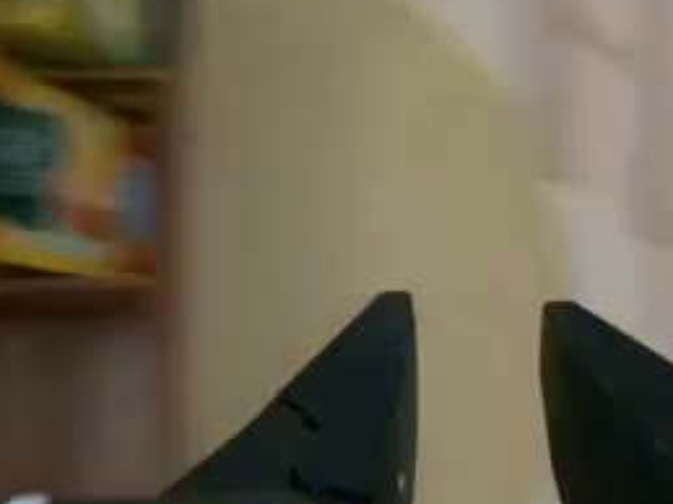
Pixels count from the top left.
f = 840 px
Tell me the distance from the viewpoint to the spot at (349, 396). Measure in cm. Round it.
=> Around 8 cm
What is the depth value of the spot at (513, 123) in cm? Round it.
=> Around 37 cm
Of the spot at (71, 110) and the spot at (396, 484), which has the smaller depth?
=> The spot at (396, 484)
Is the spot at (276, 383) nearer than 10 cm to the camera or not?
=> Nope
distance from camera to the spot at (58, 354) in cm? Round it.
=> Around 32 cm
